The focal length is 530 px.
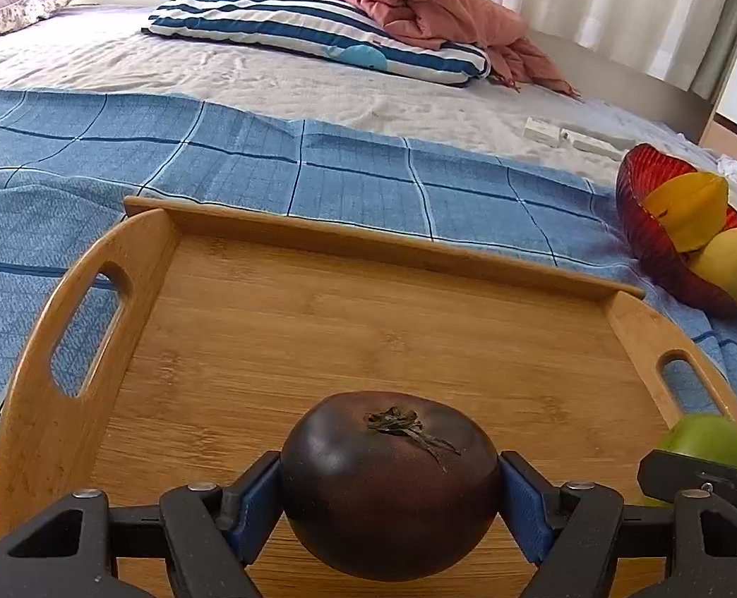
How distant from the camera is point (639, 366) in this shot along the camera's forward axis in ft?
1.046

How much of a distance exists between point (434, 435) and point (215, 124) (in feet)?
1.462

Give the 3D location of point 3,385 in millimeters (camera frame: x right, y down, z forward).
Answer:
(-170, 37, 199)

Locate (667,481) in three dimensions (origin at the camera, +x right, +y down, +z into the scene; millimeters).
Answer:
(107, 65, 159)

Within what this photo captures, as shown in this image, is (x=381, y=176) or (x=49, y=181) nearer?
(x=49, y=181)

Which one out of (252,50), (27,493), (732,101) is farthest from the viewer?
(732,101)

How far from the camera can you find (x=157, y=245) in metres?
0.292

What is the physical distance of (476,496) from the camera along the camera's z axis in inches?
4.81

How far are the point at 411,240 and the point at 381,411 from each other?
0.226m

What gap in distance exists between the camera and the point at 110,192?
0.342 meters

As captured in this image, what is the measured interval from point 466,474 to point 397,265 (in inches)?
9.23

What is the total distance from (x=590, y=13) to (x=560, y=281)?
1498mm

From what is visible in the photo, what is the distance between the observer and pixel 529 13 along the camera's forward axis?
4.611ft

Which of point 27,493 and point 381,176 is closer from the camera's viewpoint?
point 27,493

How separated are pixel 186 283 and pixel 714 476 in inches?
10.67

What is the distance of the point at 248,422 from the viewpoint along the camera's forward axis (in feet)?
0.723

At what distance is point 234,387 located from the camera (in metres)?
0.234

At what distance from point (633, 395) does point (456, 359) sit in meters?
0.120

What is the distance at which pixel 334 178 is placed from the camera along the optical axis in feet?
1.487

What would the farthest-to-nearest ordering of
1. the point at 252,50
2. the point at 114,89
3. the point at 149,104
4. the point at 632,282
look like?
1. the point at 252,50
2. the point at 114,89
3. the point at 149,104
4. the point at 632,282

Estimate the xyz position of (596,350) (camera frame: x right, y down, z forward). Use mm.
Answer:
(151, 33, 325)

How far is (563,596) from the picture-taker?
6.0 cm

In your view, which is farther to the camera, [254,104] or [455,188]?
[254,104]
